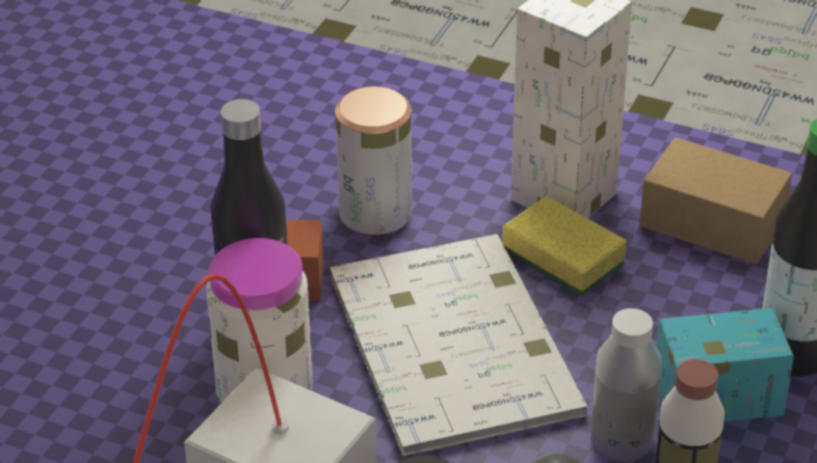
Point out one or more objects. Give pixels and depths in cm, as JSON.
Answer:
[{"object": "book", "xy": [455, 344], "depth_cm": 158.8}, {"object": "jar", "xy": [270, 310], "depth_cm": 146.3}]

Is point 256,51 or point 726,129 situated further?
point 726,129

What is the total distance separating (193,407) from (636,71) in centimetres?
174.0

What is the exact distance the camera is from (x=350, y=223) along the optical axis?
1712 millimetres

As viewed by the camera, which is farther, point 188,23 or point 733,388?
point 188,23

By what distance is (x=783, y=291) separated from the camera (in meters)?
1.524

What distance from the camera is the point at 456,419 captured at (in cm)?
152.1

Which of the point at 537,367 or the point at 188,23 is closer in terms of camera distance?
the point at 537,367

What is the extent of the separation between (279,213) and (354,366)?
0.502 ft

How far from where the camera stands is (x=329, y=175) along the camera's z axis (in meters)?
1.785

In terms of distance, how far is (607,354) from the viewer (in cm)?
145.1

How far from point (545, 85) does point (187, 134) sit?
38.2 centimetres

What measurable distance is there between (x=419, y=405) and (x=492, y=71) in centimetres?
167.5

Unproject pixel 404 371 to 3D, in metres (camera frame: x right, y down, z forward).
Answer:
(-0.004, 0.115, 1.563)

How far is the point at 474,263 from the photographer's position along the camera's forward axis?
1667mm

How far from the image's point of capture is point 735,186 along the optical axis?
1.680 m

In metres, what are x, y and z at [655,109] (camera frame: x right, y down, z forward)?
(0.397, -0.196, 3.069)

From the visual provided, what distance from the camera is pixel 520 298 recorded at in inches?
64.24
